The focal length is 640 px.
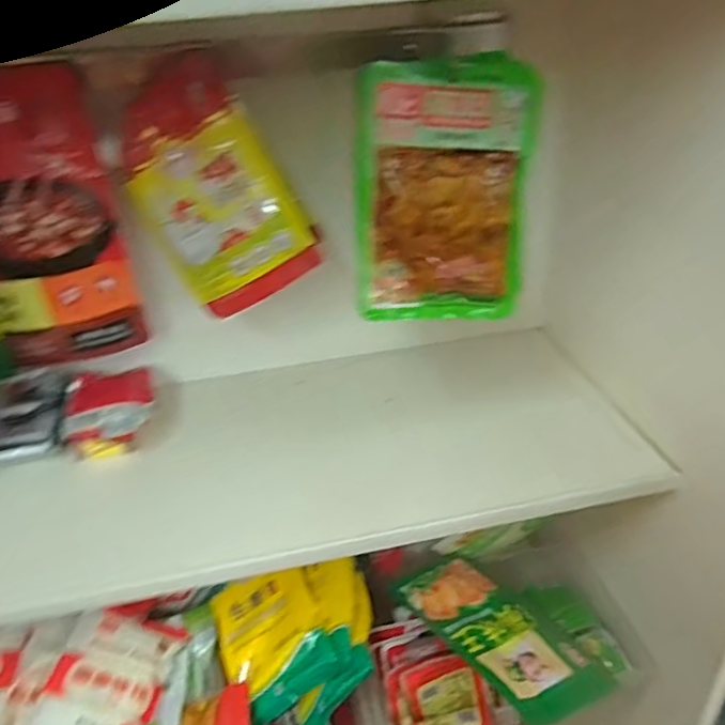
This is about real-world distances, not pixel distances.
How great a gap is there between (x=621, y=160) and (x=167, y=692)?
0.699 metres

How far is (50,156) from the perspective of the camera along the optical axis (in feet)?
1.832

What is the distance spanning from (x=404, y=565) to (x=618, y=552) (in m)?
0.251

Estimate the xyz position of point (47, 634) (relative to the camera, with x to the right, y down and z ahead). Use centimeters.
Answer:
(-33.2, 28.7, 67.1)

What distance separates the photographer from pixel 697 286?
22.46 inches

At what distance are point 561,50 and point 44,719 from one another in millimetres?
798

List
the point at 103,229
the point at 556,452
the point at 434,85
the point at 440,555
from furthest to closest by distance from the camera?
the point at 440,555, the point at 556,452, the point at 103,229, the point at 434,85

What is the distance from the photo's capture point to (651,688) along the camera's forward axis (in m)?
0.690

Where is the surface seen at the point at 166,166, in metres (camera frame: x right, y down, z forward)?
(-0.176, -0.176, 0.569)

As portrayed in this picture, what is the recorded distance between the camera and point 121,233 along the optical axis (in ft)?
2.048

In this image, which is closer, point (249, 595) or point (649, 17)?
point (649, 17)

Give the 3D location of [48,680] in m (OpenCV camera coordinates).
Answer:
(-0.309, 0.314, 0.627)

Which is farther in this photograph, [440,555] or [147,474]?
[440,555]

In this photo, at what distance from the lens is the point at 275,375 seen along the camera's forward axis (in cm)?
73.9

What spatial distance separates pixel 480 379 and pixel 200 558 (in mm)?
352

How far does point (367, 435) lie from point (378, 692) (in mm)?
264

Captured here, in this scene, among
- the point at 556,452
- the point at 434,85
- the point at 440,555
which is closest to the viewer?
the point at 434,85

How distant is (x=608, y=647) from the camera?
0.725 metres

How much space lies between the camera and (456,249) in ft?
1.741

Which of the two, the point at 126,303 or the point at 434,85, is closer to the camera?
the point at 434,85

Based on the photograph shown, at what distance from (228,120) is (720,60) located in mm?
397

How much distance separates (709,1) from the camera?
1.566 ft

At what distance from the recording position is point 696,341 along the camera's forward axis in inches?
22.82
